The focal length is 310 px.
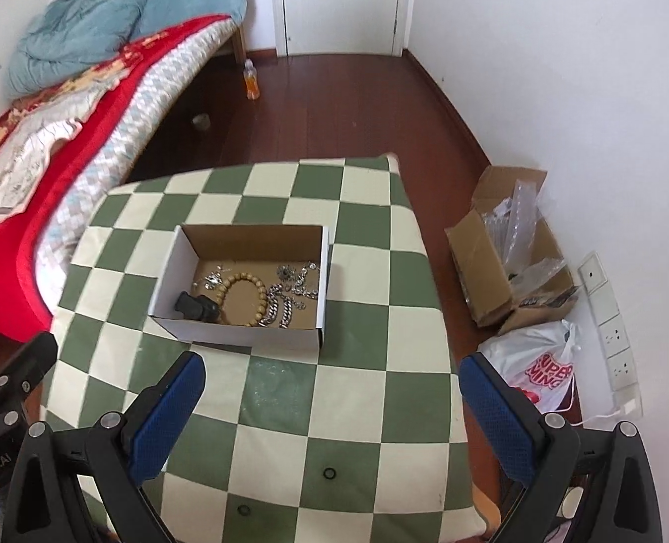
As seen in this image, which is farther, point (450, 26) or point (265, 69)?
point (265, 69)

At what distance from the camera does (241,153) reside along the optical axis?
1202 millimetres

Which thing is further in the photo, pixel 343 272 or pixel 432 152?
pixel 432 152

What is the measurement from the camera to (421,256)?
15.73 inches

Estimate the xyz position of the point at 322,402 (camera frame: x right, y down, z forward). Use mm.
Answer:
(-13, 138, 303)

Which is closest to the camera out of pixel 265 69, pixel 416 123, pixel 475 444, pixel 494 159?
pixel 475 444

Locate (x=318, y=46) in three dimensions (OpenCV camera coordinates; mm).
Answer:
(-112, -1659, 1818)

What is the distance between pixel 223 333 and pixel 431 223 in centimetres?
88.3

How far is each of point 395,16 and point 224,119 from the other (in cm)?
147.1

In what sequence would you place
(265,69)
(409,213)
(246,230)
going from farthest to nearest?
(265,69) > (409,213) > (246,230)

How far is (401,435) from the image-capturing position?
0.933 ft

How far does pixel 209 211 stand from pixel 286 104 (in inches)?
49.78

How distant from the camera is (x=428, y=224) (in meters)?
1.014

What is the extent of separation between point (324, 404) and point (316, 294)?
13.0 cm

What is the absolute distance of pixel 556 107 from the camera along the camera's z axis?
2.064ft

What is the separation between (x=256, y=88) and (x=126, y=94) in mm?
950

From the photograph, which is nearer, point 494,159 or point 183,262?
point 183,262

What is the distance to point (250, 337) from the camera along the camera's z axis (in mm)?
301

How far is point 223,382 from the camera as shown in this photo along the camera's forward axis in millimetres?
309

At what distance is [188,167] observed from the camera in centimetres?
115.8

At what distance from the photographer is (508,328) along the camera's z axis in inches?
26.78

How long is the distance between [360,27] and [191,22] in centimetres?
118.6

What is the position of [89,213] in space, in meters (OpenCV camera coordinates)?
(-0.498, -0.116, 0.466)
